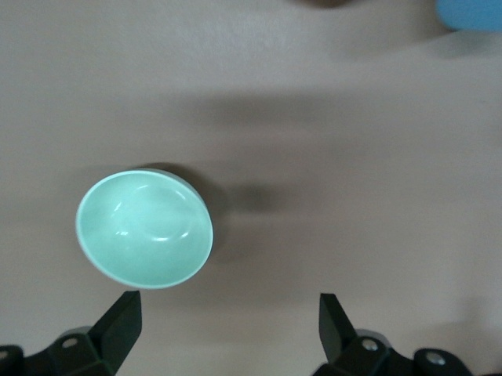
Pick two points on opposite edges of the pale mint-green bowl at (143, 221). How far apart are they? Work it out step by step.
Actual size ≈ 13.6 cm
Edge pixels: (76, 229), (212, 229)
Size in pixels = 212 − 76 = 136 px
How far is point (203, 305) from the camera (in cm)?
40.9
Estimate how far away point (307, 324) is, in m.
0.42
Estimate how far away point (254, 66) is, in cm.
29.7
